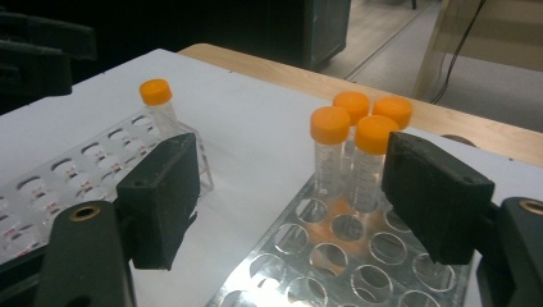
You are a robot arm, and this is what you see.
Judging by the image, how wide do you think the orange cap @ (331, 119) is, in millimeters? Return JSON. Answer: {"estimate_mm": 19}
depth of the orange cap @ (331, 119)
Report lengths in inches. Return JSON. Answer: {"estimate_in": 5.7}
